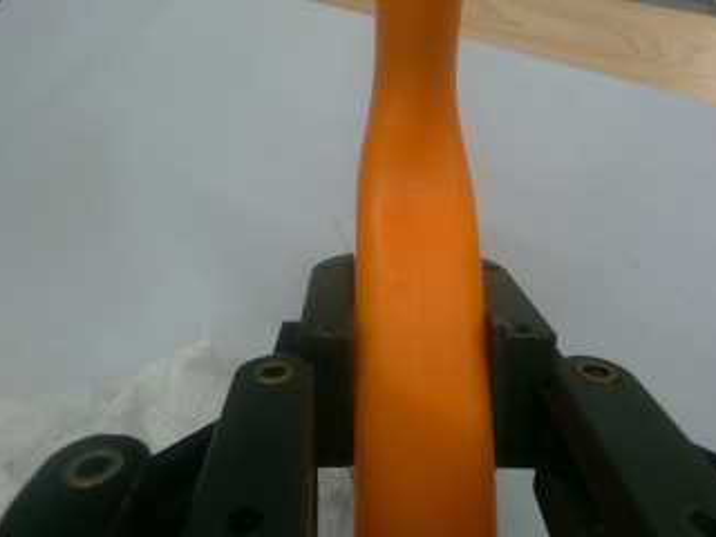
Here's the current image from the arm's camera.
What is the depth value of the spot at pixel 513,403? 3in
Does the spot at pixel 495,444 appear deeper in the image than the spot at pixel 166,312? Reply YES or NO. NO
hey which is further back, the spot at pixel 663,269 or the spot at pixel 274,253 the spot at pixel 274,253
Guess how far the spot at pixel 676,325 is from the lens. 6in
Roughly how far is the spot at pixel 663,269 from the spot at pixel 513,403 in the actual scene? 5in
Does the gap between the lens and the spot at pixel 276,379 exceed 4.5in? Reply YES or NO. NO
